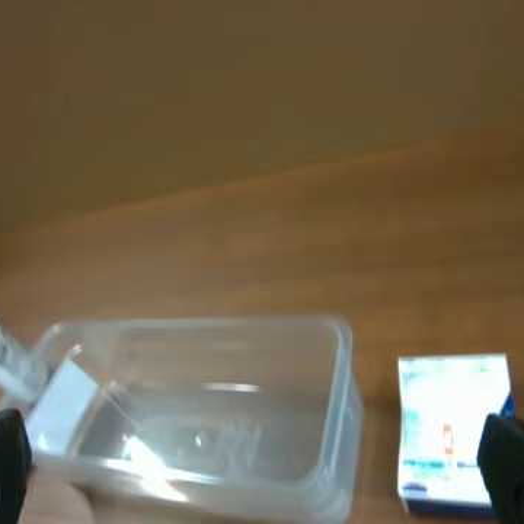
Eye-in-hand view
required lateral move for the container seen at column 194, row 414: left
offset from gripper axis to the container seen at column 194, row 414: left: 7.3 cm, down: 26.0 cm
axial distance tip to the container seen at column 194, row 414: 28.9 cm
